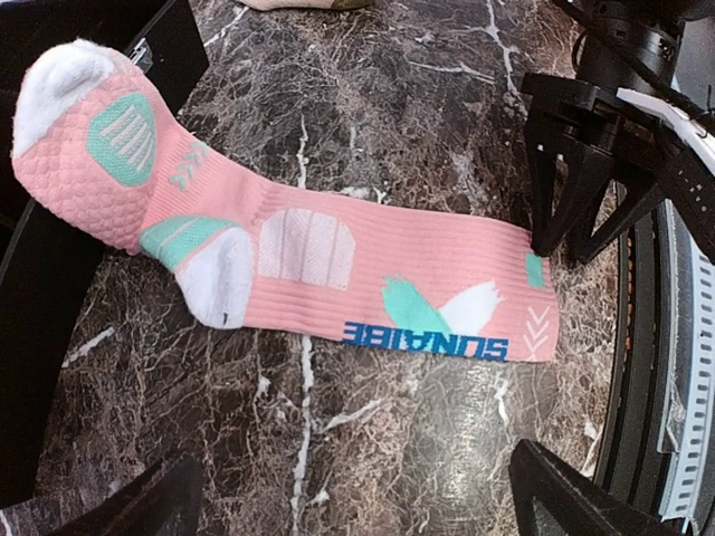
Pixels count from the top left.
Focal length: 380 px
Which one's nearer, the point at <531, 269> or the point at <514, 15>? The point at <531, 269>.
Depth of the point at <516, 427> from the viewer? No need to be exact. About 0.20 metres.
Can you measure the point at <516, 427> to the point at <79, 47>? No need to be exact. About 0.31 metres.
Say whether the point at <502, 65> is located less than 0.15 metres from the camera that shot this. No.
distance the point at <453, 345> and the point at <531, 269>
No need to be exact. About 0.07 metres.
